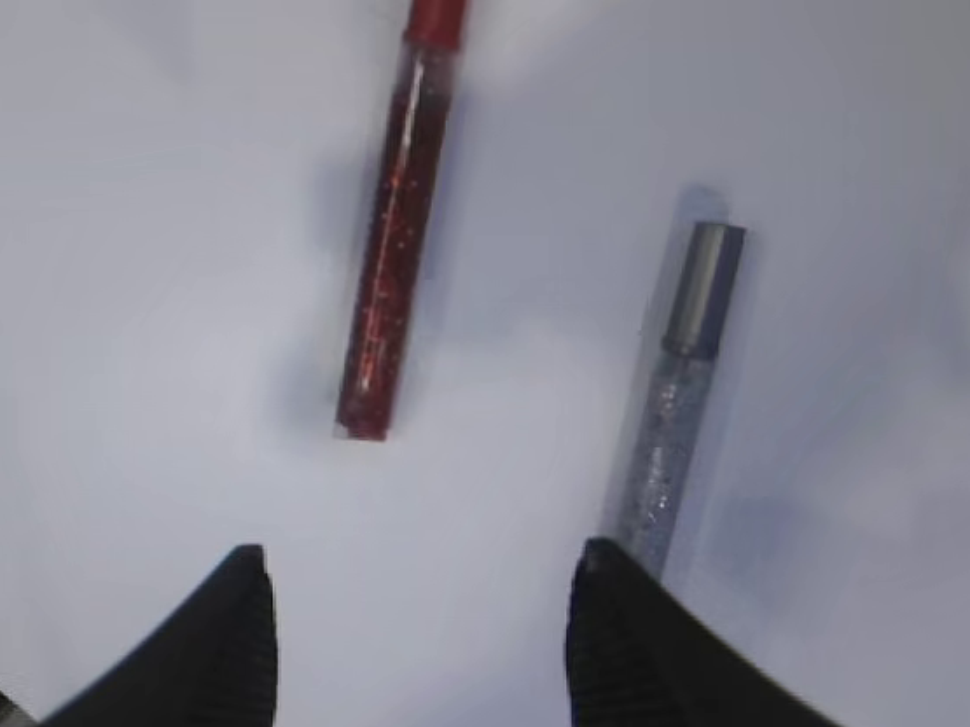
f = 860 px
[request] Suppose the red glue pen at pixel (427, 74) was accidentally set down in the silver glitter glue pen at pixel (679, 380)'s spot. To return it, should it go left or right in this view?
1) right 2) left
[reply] 2
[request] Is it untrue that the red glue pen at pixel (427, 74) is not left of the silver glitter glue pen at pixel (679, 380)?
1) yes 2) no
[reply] 1
